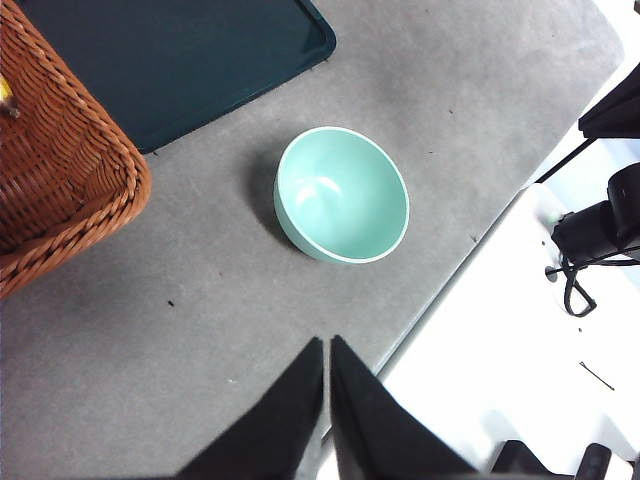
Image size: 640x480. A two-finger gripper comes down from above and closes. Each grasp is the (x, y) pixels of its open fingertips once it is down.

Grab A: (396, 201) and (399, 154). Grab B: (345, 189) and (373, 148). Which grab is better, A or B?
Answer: B

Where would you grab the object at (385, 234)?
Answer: [[239, 202], [306, 210]]

